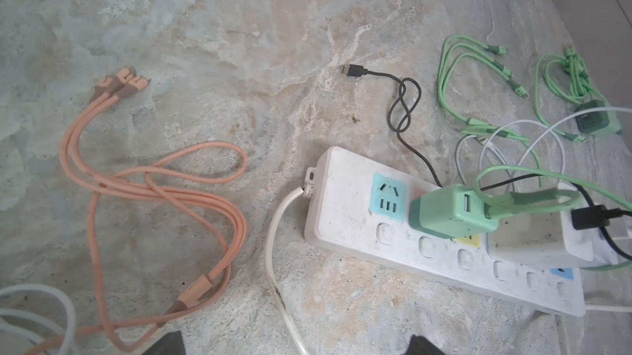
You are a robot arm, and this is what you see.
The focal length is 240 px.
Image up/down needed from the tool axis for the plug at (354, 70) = up
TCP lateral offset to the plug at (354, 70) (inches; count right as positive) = 2.7
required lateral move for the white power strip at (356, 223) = right
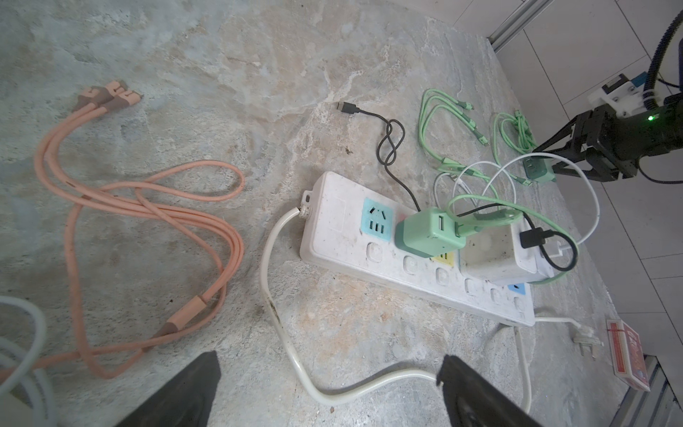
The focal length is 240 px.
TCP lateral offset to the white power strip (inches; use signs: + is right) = 0.6
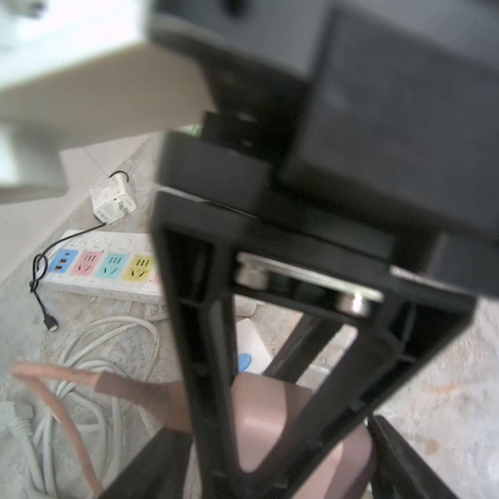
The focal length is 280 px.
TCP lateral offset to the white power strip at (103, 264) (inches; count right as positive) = -8.5
